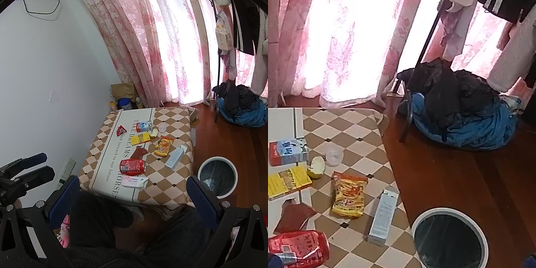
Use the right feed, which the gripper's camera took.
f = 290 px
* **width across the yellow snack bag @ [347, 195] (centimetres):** 6.7
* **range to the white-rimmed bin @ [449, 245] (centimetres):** 97.6
